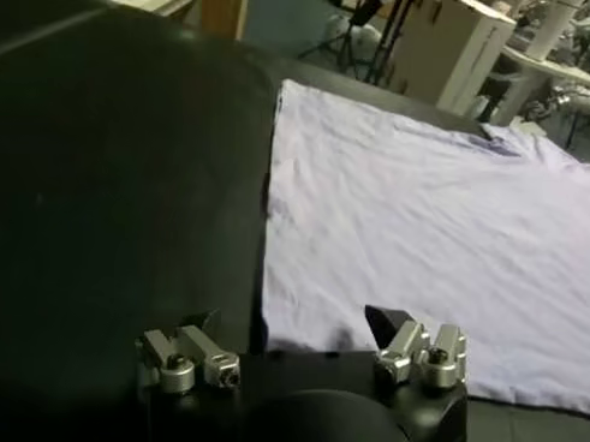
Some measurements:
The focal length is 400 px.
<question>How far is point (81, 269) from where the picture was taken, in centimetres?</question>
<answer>The depth is 23.0 cm.</answer>
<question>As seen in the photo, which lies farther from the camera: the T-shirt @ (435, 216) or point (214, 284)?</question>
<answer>The T-shirt @ (435, 216) is further.</answer>
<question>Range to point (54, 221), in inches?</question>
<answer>It's about 10.0 in away.</answer>
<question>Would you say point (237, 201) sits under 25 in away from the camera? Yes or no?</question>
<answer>yes</answer>
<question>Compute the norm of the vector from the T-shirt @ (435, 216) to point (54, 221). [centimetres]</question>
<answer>approx 31.9 cm</answer>
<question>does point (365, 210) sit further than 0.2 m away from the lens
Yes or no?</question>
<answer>yes</answer>
